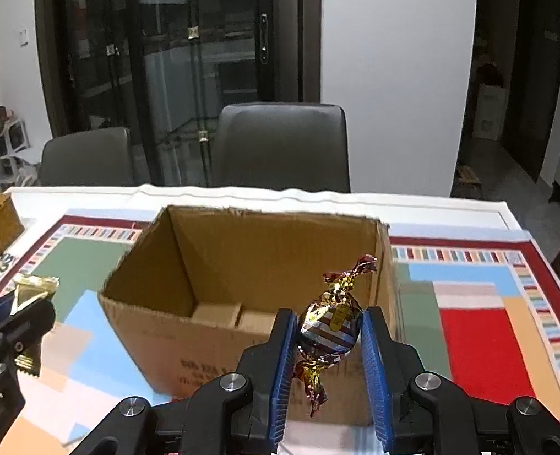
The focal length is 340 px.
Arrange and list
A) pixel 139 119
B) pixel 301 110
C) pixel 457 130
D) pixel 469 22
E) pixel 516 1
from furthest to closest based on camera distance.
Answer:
pixel 516 1 → pixel 139 119 → pixel 457 130 → pixel 469 22 → pixel 301 110

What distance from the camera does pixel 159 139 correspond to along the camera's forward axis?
1.685 m

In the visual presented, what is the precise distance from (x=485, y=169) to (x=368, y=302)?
262.6cm

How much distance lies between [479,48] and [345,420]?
383.9 cm

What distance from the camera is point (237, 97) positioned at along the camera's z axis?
1466 mm

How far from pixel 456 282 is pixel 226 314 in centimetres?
31.8

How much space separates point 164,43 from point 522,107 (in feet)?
9.792

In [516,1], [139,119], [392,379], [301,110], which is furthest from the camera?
[516,1]

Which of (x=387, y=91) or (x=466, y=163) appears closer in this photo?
(x=387, y=91)

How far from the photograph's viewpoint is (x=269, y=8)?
46.43 inches

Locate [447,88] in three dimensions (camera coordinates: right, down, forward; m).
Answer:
(0.635, -0.547, 1.125)

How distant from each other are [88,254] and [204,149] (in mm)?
1191

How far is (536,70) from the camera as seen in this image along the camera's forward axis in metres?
2.077

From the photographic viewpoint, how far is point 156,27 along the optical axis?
1.332m

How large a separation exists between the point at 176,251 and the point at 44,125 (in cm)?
190.8

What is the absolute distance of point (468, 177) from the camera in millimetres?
1712

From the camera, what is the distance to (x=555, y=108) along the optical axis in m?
1.812

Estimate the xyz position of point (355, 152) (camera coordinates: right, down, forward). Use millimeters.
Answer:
(311, -313, 1364)

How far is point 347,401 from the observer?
9.71 inches

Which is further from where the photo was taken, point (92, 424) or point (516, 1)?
point (516, 1)

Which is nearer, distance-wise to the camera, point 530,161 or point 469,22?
point 469,22

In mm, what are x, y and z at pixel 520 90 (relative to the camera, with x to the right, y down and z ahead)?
(2222, -1323, 2421)

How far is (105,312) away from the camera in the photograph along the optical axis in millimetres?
248
